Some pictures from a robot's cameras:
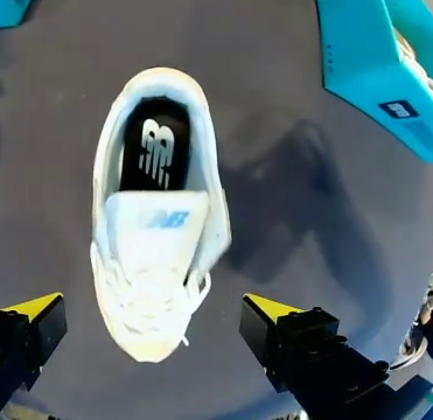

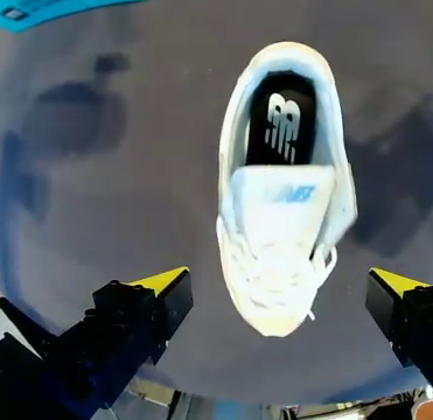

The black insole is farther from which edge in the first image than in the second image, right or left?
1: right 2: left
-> 1
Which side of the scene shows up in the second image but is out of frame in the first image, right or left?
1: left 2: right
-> 1
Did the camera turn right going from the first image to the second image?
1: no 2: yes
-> 1
